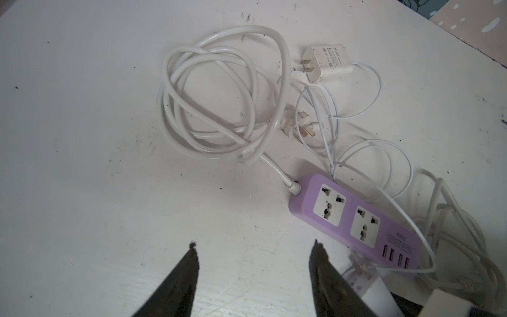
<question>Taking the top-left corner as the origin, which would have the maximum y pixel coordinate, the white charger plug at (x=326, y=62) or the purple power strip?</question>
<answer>the purple power strip</answer>
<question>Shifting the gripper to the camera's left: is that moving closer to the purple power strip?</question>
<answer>no</answer>
